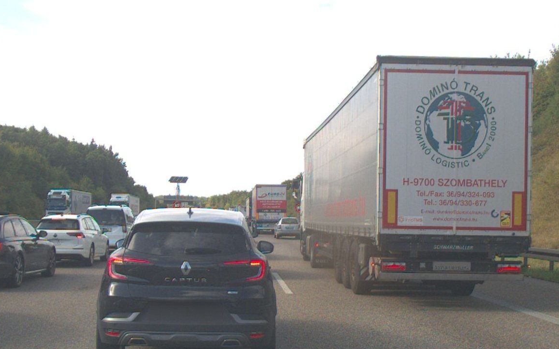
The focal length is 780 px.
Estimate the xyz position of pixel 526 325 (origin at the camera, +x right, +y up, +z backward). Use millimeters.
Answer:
(3576, -2081, -11391)

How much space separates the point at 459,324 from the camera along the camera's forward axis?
38.0 feet

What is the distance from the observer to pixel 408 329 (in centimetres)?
1072

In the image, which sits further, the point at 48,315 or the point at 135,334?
the point at 48,315

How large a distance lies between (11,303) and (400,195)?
264 inches

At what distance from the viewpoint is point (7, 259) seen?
15078mm

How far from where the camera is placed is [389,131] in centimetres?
1277

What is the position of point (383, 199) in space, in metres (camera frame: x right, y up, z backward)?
(1.68, -0.39, -12.78)

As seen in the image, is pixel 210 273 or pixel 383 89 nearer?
pixel 210 273

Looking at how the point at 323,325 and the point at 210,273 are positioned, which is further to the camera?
the point at 323,325

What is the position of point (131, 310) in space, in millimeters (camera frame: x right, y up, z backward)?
(-1349, -1181, -7059)

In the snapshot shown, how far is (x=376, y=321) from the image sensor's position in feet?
38.6

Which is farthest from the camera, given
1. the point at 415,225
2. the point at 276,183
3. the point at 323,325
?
the point at 276,183

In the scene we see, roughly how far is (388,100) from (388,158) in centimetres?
90

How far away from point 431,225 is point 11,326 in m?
6.63

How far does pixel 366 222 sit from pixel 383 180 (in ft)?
5.10

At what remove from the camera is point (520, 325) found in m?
11.4

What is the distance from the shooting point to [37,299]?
13532mm

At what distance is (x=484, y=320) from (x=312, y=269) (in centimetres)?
1102

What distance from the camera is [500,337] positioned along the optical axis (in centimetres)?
1007

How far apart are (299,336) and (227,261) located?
2.99m

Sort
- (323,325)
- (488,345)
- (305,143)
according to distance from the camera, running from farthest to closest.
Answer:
(305,143)
(323,325)
(488,345)

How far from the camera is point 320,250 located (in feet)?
76.4
